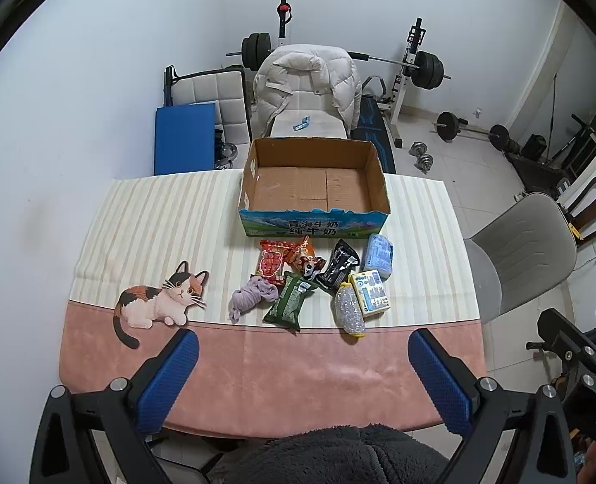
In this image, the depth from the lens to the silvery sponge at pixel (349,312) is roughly 48.0 centimeters.
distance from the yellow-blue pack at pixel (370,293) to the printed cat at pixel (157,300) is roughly 47.6 centimeters
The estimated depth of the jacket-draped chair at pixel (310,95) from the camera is 126.5 centimeters.
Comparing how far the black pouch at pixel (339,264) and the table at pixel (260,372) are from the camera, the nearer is the table.
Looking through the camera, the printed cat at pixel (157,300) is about 51.6 centimeters away.
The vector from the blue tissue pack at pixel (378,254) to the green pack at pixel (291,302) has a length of 21.7 centimeters.
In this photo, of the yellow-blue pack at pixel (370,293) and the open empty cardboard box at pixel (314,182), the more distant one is the open empty cardboard box.
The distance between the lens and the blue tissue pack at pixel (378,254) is 54.0 centimeters.
